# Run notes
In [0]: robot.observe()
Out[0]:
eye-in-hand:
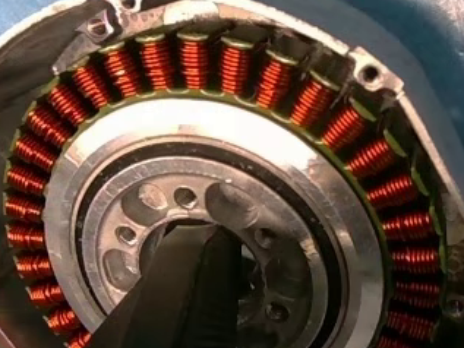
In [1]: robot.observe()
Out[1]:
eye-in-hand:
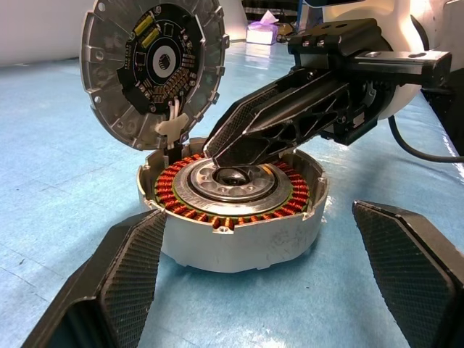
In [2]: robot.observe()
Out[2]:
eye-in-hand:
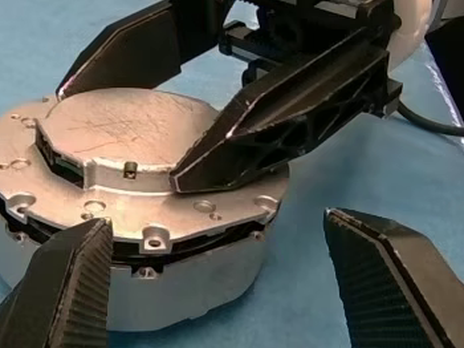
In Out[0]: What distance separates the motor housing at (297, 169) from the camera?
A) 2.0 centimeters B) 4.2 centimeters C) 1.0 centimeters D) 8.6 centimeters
D) 8.6 centimeters
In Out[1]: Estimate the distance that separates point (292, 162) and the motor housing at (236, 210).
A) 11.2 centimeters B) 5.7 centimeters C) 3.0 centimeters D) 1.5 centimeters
B) 5.7 centimeters
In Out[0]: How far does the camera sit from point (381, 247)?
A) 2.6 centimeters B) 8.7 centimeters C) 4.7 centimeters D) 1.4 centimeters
B) 8.7 centimeters
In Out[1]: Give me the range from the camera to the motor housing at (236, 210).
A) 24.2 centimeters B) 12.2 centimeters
B) 12.2 centimeters
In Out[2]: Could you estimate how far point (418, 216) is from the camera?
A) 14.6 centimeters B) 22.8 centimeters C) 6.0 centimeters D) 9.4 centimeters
B) 22.8 centimeters
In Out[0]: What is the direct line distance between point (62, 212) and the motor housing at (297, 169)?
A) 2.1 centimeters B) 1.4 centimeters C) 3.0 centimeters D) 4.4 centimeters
D) 4.4 centimeters
